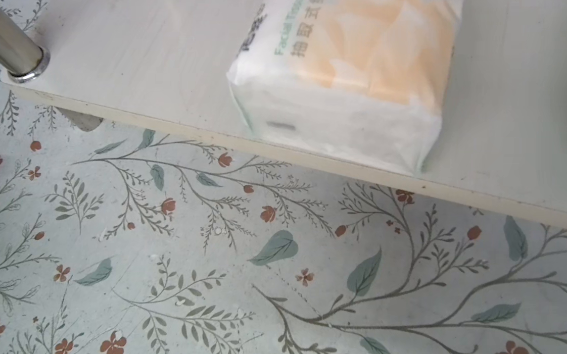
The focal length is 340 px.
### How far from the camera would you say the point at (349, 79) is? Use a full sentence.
In this image, the depth of the point at (349, 79) is roughly 12.8cm.

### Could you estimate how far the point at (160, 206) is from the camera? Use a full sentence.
The camera is separated from the point at (160, 206) by 26.1cm.

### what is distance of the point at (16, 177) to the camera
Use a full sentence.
The estimated depth of the point at (16, 177) from the camera is 29.5cm.

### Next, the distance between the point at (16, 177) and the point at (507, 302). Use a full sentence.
The Euclidean distance from the point at (16, 177) to the point at (507, 302) measures 38.3cm.

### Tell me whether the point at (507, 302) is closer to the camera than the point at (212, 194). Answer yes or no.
Yes

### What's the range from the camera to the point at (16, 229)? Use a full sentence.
The range from the camera to the point at (16, 229) is 27.4cm.

